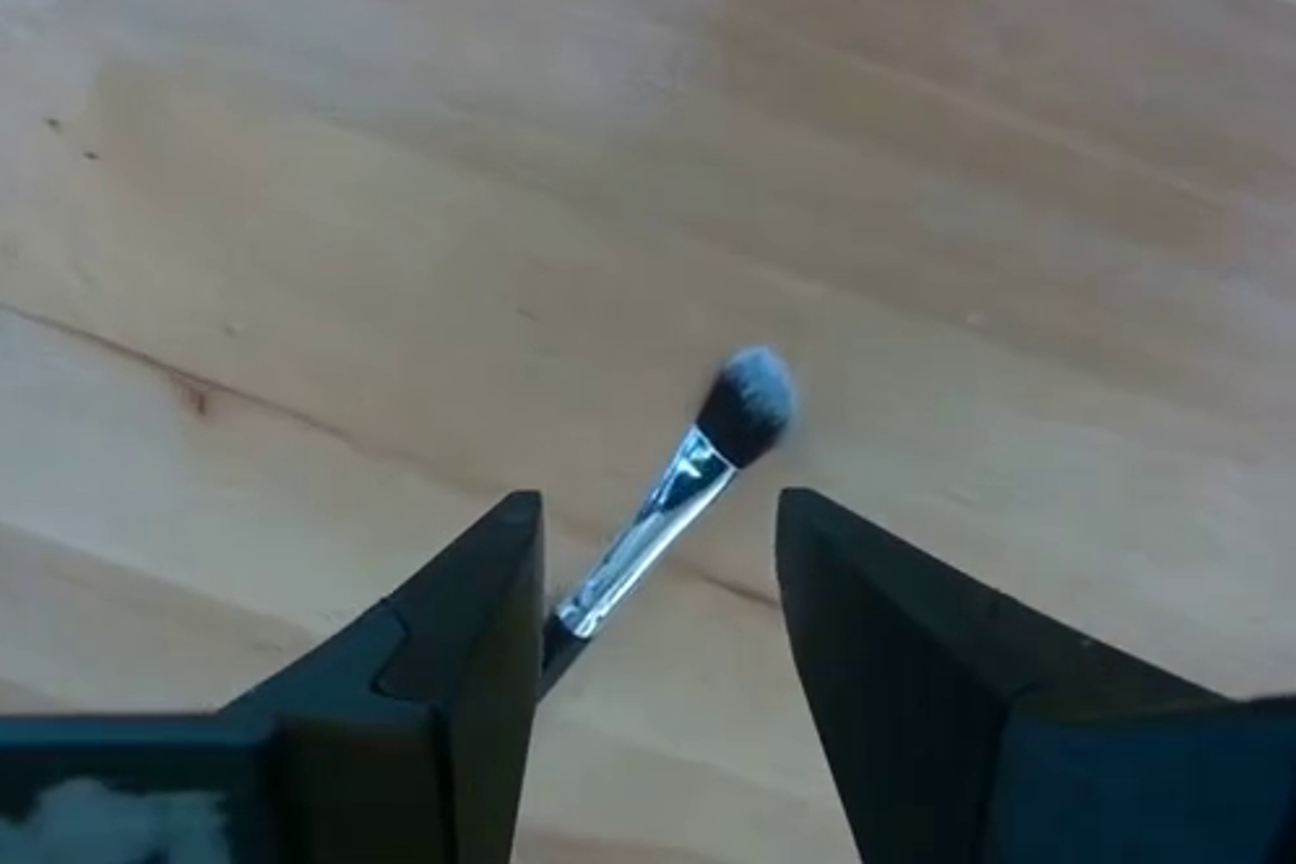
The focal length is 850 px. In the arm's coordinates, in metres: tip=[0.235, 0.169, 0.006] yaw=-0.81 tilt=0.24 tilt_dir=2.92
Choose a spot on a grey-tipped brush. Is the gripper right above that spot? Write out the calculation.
Grey-tipped brush: pixel (685, 490)
Going straight down, the gripper lands at: (691, 462)
Offset right in the image ≈ -0.001 m
Offset up in the image ≈ -0.005 m
Image right, in the arm's axes = (cos(yaw), sin(yaw)) = (cos(-0.81), sin(-0.81)) = (0.689, -0.724)
Image up, in the arm's axes = (-sin(yaw), cos(yaw)) = (0.724, 0.689)
Move = offset right × image right + offset up × image up = -0.001 × (0.689, -0.724) + (-0.005) × (0.724, 0.689) = (-0.004, -0.003) m
New position = tip + move = (0.235, 0.169) + (-0.004, -0.003) = (0.231, 0.166) m
Distance to move = √((-0.004)² + (-0.003)²) = 0.005 m
Lined up (within 0.02 m)? 0.005 < 0.02, so yes
